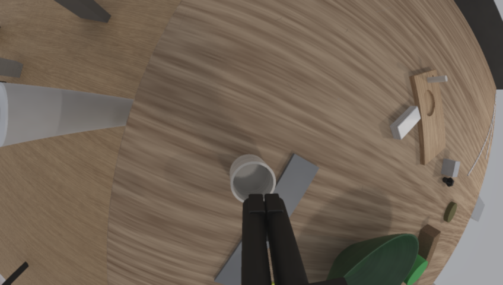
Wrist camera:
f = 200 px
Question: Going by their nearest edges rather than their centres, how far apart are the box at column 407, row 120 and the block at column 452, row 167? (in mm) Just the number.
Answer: 133

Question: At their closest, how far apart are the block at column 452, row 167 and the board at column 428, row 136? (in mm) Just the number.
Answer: 28

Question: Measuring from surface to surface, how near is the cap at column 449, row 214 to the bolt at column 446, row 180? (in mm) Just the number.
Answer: 66

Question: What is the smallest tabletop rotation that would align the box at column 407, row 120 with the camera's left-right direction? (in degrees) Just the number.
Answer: 32

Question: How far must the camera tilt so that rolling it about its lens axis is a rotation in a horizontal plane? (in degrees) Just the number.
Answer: 11

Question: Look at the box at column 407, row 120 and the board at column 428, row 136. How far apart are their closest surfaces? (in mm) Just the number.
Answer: 9

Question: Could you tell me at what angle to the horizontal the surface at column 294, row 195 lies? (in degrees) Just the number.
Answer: 0

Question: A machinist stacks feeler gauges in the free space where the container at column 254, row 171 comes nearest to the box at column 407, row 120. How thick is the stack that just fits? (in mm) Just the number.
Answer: 152

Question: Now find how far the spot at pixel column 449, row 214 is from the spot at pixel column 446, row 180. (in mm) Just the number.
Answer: 110

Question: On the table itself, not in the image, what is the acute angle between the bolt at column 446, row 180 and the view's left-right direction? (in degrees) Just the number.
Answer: 16

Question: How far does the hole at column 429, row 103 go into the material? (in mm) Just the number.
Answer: 5

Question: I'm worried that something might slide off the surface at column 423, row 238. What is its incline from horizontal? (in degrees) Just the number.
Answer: 90

